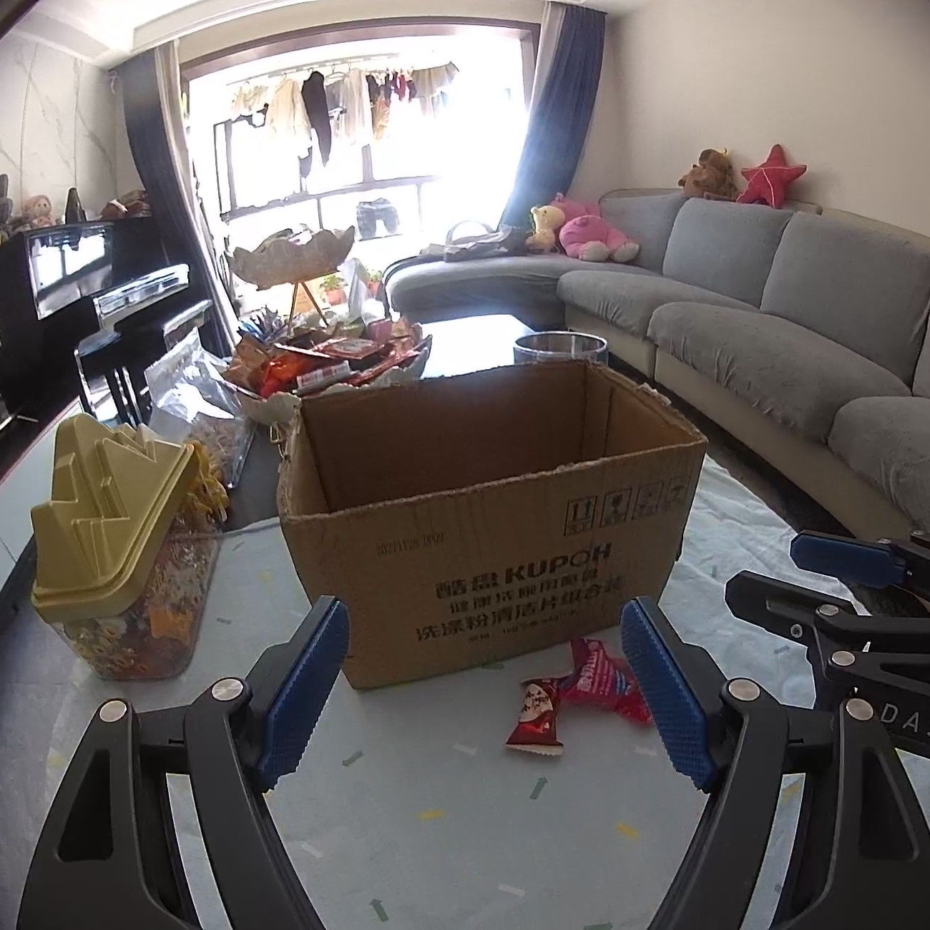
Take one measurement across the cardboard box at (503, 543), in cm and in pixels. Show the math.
Actual size ≈ 20.1 cm
Opposite edges: (475, 373), (522, 652)
Size in the image = √((522 − 475)² + (652 − 373)²) = 283 px
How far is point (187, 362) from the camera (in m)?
0.482
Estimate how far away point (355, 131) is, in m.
2.270
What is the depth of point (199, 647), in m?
0.286
